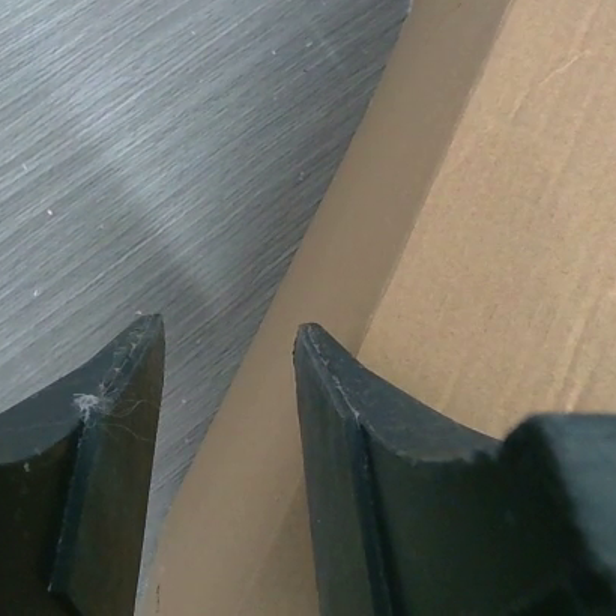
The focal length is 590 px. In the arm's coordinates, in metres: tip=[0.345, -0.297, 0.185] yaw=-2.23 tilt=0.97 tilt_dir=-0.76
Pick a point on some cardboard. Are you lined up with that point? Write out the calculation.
Cardboard: at (504, 251)
Where the gripper would land, going straight down: (177, 314)
Offset right in the image ≈ 0.063 m
Offset up in the image ≈ 0.018 m
Image right, in the arm's axes = (cos(yaw), sin(yaw)) = (cos(-2.23), sin(-2.23)) = (-0.612, -0.790)
Image up, in the arm's axes = (-sin(yaw), cos(yaw)) = (0.790, -0.612)
Move = offset right × image right + offset up × image up = 0.063 × (-0.612, -0.790) + 0.018 × (0.790, -0.612) = (-0.024, -0.061) m
New position = tip + move = (0.345, -0.297) + (-0.024, -0.061) = (0.321, -0.358) m
Length of the move = √((-0.024)² + (-0.061)²) = 0.066 m
Lined up (within 0.02 m)? 0.066 ≥ 0.02, so no
